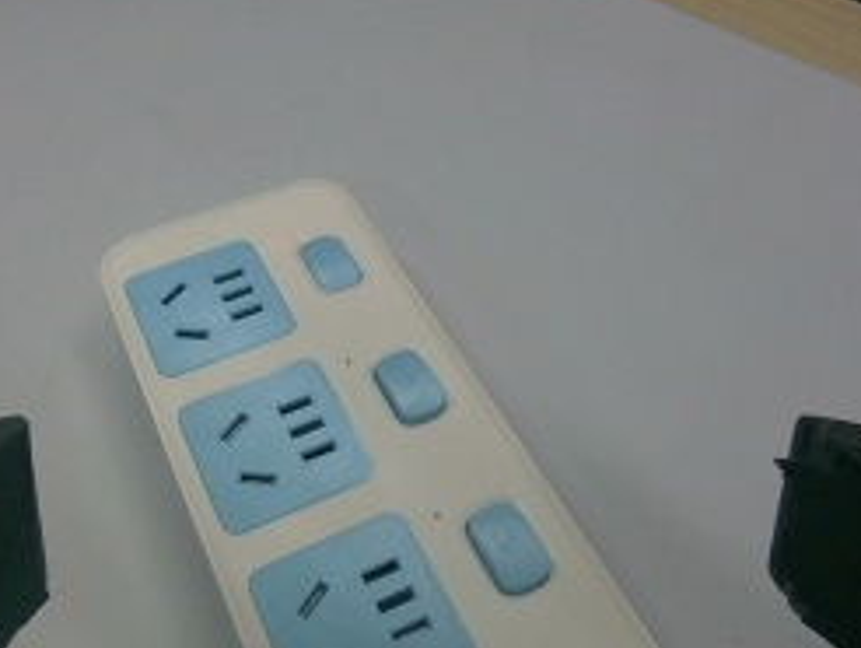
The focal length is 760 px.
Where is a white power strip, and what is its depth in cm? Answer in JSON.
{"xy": [369, 485], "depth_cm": 15.9}
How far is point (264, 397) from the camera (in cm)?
17.0
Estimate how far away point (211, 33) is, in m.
0.297
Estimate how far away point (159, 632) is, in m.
0.171
